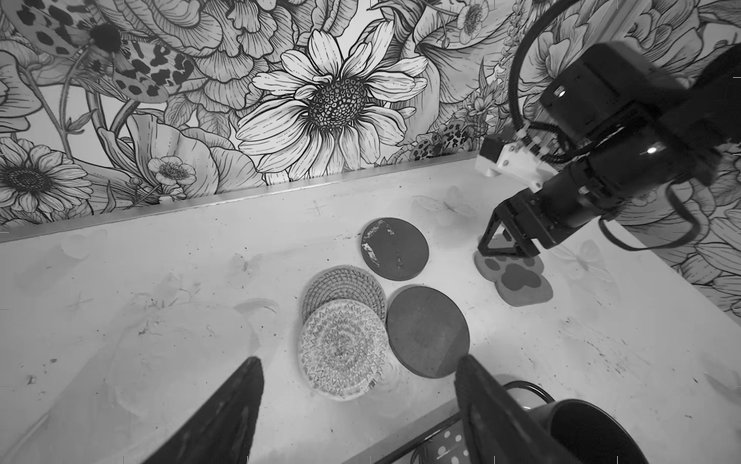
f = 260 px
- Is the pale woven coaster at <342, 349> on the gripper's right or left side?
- left
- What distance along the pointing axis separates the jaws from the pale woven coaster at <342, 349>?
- 6.0 inches
